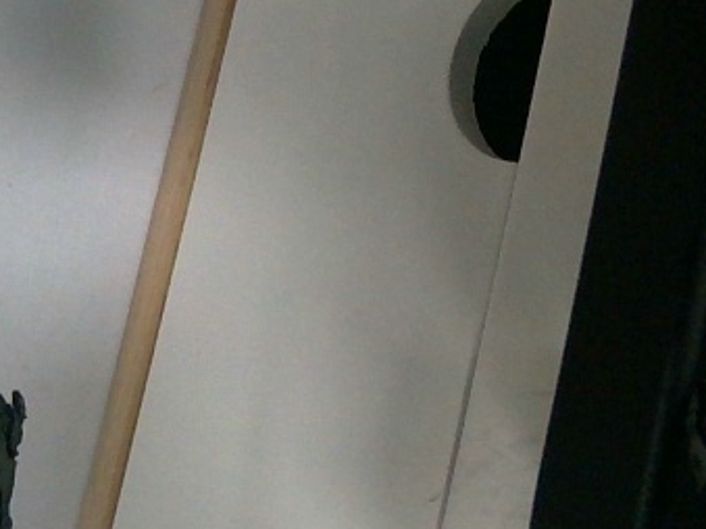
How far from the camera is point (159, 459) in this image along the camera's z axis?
0.733 feet

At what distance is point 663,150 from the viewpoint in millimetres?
99

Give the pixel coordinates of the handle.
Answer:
[669, 223]

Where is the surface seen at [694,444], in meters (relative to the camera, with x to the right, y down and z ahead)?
(0.037, 0.020, 0.098)

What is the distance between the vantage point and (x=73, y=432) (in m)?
0.24

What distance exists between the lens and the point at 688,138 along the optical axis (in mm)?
98

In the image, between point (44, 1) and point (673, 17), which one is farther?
point (44, 1)

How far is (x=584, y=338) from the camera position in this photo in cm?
10.3

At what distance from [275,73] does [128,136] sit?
0.05 meters

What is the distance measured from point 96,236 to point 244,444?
80mm

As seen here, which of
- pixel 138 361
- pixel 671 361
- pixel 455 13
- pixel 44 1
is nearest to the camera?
pixel 671 361

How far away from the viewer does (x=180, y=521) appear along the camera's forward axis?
0.21m

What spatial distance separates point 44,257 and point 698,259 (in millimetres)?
180

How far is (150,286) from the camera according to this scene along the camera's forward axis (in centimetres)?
24.4

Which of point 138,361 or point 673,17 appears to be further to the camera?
point 138,361

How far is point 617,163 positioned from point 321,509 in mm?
103

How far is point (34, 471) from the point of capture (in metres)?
0.23

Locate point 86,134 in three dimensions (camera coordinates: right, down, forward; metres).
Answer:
(-0.077, -0.037, 0.231)
